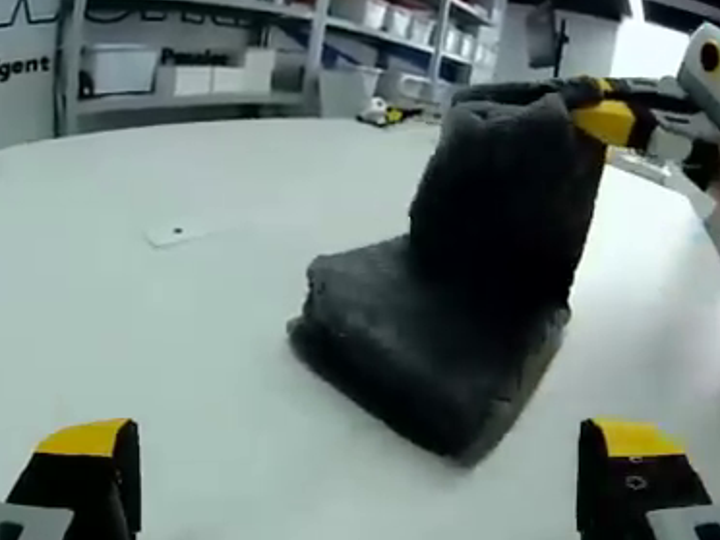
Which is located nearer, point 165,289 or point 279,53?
point 165,289

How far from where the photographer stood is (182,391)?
20.0 cm

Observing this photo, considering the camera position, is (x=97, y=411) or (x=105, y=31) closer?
(x=97, y=411)

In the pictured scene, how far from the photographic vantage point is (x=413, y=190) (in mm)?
622

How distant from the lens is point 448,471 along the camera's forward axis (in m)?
0.182

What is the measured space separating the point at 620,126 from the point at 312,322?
23.7 cm

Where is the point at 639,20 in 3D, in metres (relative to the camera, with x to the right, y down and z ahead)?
(3.894, -3.371, 3.900)

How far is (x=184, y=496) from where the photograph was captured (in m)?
0.145

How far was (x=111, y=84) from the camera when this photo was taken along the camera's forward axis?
5.632 feet

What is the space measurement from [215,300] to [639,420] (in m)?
0.310

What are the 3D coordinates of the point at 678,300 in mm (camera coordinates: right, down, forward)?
(397, 45, 400)

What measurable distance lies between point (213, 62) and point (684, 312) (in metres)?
2.975

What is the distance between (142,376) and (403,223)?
1.145ft

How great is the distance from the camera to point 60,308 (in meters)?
0.234

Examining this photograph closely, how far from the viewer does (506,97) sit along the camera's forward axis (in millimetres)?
263

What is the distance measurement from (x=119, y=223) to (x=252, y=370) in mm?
254

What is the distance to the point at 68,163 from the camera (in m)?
0.527

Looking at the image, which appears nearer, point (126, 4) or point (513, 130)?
point (513, 130)

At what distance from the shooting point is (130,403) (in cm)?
18.3

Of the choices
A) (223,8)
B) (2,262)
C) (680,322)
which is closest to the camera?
(2,262)

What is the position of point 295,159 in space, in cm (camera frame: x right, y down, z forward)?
(-11.3, -19.1, 69.3)

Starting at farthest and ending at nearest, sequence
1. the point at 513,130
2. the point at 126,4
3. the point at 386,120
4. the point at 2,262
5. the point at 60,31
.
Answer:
the point at 126,4 > the point at 60,31 > the point at 386,120 > the point at 2,262 > the point at 513,130

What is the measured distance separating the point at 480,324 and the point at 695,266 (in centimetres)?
60.4
